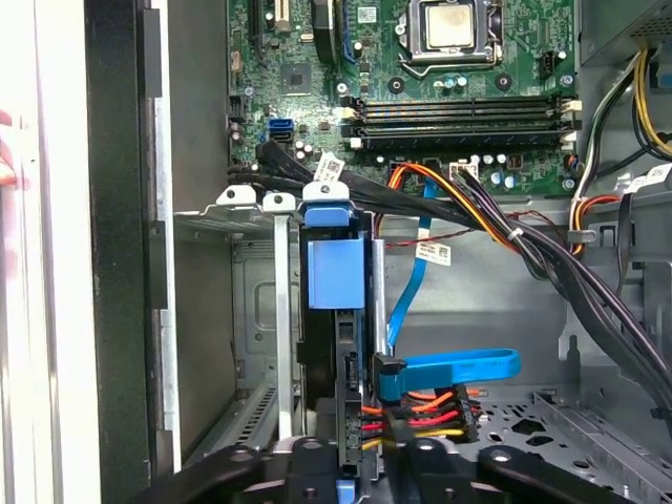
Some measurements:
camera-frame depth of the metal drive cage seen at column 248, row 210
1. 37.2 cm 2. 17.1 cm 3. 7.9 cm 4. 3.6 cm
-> 2.
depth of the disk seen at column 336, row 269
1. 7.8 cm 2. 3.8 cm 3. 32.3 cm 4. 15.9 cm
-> 4.
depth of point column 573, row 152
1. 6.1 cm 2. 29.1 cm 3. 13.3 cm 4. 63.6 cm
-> 2.
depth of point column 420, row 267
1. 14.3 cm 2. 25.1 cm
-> 2.
